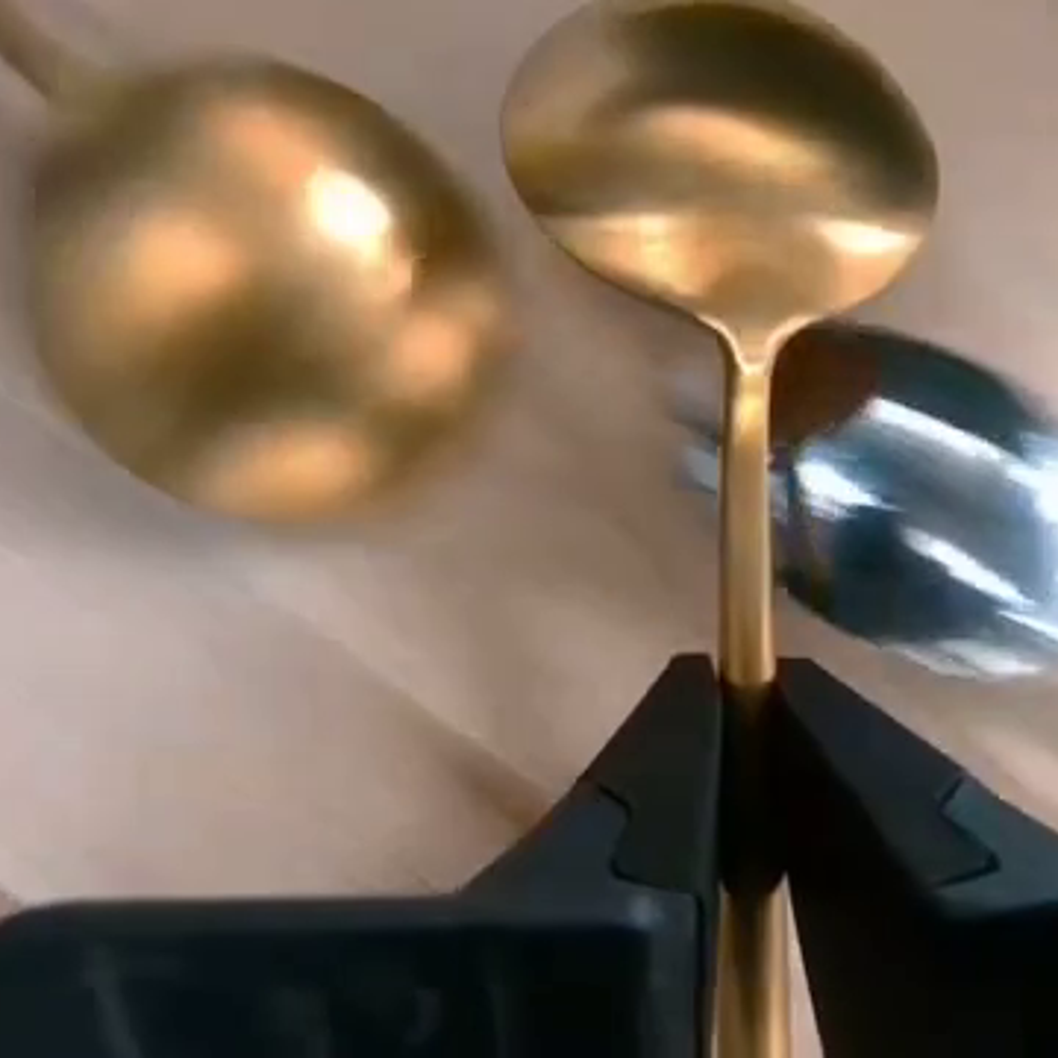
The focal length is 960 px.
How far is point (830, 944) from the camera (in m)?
0.079
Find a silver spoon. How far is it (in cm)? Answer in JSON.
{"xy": [950, 515], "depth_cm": 12.3}
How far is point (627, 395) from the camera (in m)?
0.125
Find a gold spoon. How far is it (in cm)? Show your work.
Location: (271, 318)
Opposite edges: (34, 286), (448, 175)
Span in pixels = √((448 - 34)² + (286 - 175)²) = 429 px
Real span ≈ 5.1 cm
Distance = focal length · real span / span in pixels = 960 · 5.1 / 429 = 11.4 cm
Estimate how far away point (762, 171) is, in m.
0.108
